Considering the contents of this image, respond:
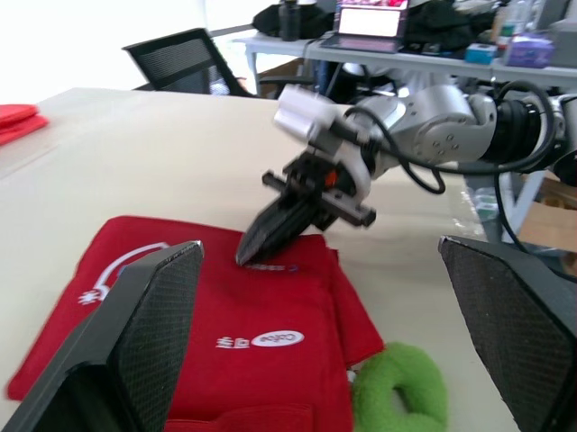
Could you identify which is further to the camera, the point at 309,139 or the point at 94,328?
the point at 309,139

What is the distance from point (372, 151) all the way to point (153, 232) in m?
0.183

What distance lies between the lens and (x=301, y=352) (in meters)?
0.198

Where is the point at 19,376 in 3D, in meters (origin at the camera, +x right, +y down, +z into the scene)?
(-0.161, 0.095, 0.209)

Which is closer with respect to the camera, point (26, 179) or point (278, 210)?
point (278, 210)

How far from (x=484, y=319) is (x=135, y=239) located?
246 millimetres

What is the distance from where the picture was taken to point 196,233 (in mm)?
280

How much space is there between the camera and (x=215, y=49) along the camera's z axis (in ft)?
3.871

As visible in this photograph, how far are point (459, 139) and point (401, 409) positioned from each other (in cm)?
21.0

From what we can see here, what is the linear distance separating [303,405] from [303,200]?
0.141 metres

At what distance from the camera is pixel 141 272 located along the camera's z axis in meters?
0.074

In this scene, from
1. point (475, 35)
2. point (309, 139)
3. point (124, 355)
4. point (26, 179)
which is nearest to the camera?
point (124, 355)

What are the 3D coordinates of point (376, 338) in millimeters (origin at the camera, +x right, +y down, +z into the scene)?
(52, 74, 214)

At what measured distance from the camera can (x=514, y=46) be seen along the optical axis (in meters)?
1.099

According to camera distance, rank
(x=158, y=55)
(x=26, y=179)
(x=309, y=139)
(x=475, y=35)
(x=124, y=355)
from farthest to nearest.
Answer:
(x=475, y=35) → (x=158, y=55) → (x=26, y=179) → (x=309, y=139) → (x=124, y=355)

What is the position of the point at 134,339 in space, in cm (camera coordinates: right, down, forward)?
(-2.8, 2.2, 6.3)

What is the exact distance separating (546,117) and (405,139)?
0.371 ft

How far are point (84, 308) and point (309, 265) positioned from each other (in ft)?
0.496

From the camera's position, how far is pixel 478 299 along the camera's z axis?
85 millimetres

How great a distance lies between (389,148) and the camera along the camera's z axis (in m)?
0.280

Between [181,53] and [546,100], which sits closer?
[546,100]

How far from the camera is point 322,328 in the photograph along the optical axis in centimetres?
21.4

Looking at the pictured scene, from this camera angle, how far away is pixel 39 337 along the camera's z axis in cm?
21.3
